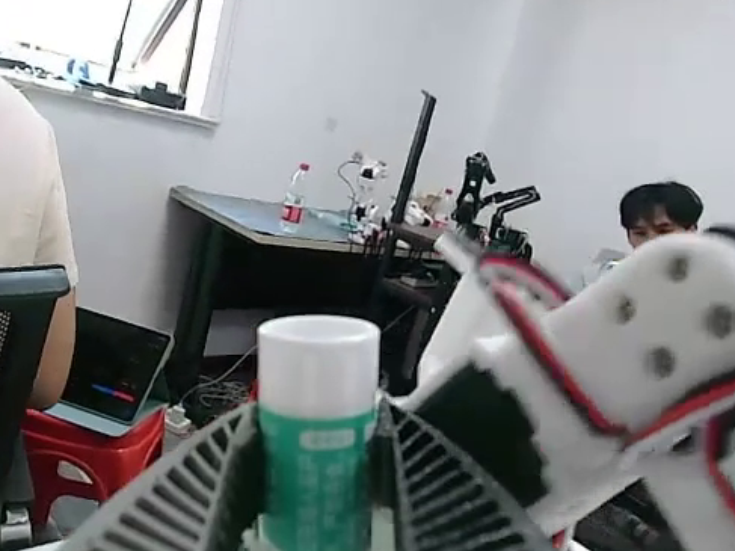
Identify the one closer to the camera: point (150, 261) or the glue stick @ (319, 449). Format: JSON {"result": "glue stick @ (319, 449)"}
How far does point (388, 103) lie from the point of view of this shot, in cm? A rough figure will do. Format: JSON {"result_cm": 288}
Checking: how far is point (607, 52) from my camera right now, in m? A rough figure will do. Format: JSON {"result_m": 2.83}
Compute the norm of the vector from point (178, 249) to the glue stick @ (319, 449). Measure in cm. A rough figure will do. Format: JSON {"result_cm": 257}
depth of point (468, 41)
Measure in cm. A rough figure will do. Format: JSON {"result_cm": 299}
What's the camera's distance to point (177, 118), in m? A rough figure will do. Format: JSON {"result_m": 2.43}
